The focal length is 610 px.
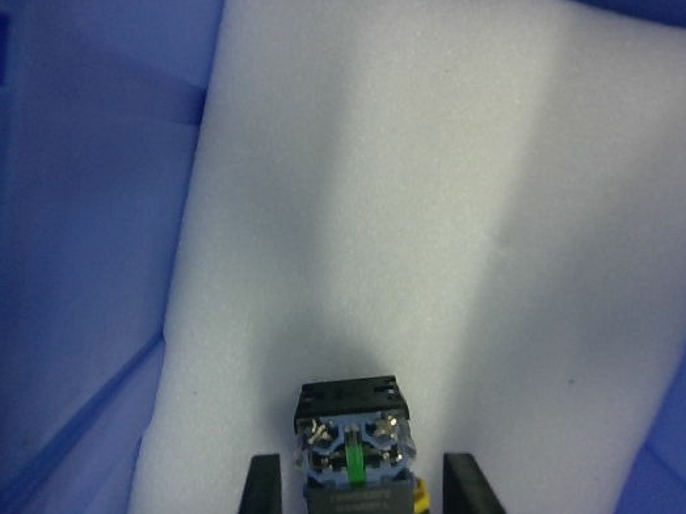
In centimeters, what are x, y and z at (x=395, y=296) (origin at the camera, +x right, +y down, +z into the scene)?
(1.8, 1.4, 20.8)

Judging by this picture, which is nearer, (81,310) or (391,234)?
(81,310)

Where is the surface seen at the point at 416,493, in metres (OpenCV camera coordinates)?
(0.023, 0.074, 0.190)

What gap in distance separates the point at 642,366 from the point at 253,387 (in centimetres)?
13.4

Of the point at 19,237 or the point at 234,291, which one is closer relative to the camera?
the point at 19,237

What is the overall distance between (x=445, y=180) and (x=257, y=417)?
4.11 inches

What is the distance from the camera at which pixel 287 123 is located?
19.6cm

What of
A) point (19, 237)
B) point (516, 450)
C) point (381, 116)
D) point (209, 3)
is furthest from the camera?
point (516, 450)

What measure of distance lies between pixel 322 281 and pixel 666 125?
121 mm

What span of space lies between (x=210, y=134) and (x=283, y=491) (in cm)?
12.7

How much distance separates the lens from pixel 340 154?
19.9 cm

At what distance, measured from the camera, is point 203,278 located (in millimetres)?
204

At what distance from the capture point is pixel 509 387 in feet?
0.702

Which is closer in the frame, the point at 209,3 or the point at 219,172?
the point at 209,3

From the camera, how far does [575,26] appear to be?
0.193 m

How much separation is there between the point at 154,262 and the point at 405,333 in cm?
8.7

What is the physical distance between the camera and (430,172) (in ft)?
0.658

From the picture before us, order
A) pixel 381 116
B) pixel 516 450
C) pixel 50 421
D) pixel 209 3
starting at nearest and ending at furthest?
pixel 50 421
pixel 209 3
pixel 381 116
pixel 516 450

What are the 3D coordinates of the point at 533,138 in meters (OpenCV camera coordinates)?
(0.061, -0.038, 0.199)

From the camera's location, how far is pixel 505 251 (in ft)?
0.674

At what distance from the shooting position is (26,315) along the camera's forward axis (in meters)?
0.105

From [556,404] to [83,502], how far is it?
0.508 feet

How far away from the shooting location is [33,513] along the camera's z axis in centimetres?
12.3
